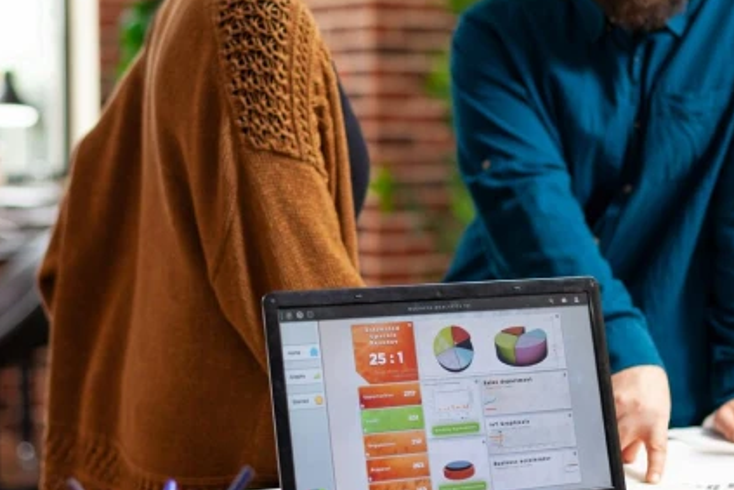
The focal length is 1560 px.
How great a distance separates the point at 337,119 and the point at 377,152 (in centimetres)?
362

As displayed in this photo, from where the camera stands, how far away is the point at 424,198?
5503 mm

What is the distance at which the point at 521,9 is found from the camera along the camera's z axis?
2.18 metres

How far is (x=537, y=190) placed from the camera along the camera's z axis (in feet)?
6.59

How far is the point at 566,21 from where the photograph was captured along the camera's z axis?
7.10 feet

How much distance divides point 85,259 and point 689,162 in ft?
2.64

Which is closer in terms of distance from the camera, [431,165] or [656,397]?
[656,397]

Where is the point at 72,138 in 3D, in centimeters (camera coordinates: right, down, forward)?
(-128, -46, 679)

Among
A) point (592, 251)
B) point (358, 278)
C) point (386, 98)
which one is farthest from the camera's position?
point (386, 98)

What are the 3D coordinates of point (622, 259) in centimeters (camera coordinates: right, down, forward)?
(35, 2, 213)

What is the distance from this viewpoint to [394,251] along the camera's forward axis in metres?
5.43

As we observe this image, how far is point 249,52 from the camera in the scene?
171 cm

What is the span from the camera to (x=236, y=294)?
1.68 m

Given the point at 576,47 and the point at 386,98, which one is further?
the point at 386,98

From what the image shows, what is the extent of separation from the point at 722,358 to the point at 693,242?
0.53ft

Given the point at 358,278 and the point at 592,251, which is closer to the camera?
the point at 358,278

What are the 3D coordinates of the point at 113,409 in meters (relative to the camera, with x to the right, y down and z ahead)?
(-0.31, 0.20, 1.93)

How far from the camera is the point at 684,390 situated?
2.15m

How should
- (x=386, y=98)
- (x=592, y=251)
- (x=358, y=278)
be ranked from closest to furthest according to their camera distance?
(x=358, y=278) → (x=592, y=251) → (x=386, y=98)

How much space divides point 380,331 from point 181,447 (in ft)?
1.40

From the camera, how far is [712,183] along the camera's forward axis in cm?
209

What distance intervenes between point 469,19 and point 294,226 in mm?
660

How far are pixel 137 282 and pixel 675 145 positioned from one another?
2.44 ft
